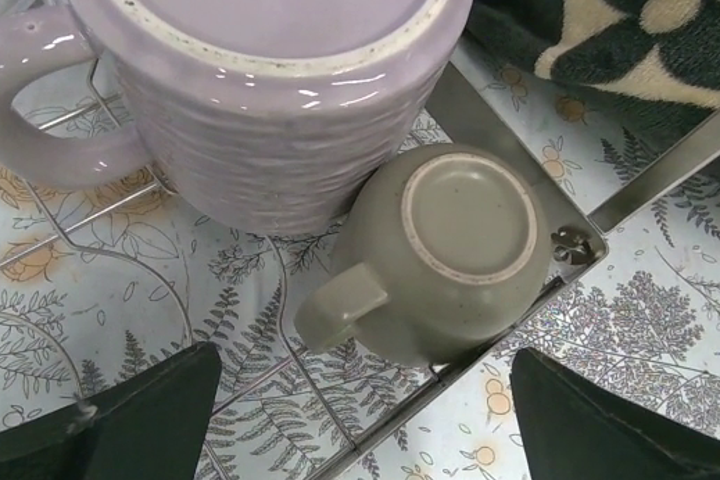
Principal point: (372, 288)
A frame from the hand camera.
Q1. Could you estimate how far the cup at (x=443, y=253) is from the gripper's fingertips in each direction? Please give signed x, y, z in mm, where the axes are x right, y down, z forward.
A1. (23, -28, -5)

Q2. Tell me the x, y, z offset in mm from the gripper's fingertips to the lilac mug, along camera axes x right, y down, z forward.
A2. (-16, -65, -34)

